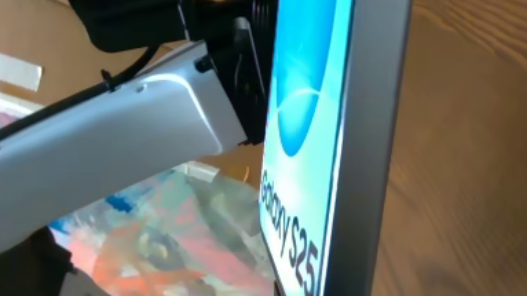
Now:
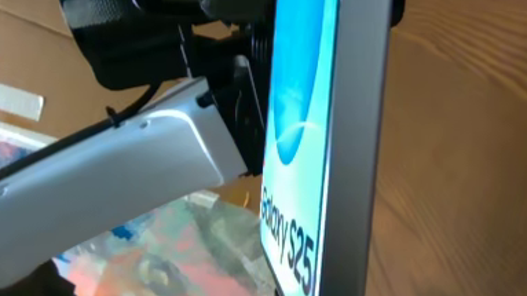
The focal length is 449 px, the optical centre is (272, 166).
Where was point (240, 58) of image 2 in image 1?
[240, 20]
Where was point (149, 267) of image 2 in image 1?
[148, 240]
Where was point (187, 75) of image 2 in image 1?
[185, 37]
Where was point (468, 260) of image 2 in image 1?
[468, 236]
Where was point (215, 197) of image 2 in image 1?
[215, 171]
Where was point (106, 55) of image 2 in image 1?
[101, 13]
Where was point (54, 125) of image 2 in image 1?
[52, 96]
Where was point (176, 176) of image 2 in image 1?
[174, 141]
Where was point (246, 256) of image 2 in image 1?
[246, 232]
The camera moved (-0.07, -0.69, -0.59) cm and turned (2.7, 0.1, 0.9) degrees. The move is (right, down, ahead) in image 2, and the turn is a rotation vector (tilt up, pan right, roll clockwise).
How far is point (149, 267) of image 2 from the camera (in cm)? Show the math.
Match in image 1: (148, 240)
Lens distortion: small
With the camera's turn undone = (148, 240) rotated by (-2.7, -0.1, -0.9) degrees = (147, 264)
Shift in y = 264 - 267 = -3 px, too small to triangulate
Estimated depth ≈ 102.7 cm
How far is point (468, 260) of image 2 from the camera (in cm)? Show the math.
Match in image 1: (468, 236)
Lens distortion: small
With the camera's turn undone = (468, 236) rotated by (-2.7, -0.1, -0.9) degrees = (470, 255)
Shift in y = 255 - 260 = -5 px, too small to triangulate
Estimated depth ≈ 43.0 cm
